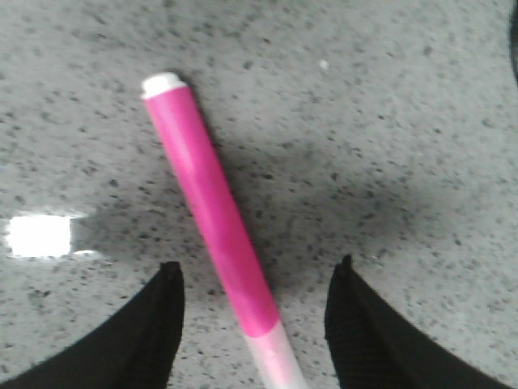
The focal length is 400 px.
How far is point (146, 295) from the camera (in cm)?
9.0
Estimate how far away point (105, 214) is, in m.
0.144
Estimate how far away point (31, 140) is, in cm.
13.7
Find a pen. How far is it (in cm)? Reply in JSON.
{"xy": [167, 97], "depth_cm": 13.0}
